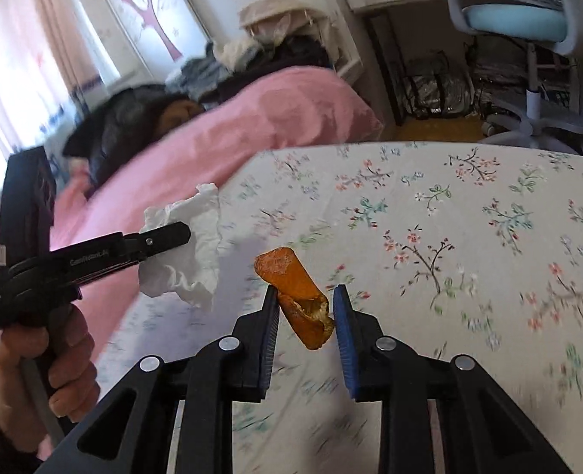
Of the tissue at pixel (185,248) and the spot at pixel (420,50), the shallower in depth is the tissue at pixel (185,248).
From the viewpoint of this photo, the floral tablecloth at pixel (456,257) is 0.15 m away.
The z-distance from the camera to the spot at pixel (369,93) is 0.86 m.
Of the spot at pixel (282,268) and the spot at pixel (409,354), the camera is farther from the spot at pixel (282,268).
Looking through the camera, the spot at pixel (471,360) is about 0.06 m away.
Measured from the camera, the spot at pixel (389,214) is 0.21 m away.
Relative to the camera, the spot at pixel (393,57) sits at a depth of 0.99 m.
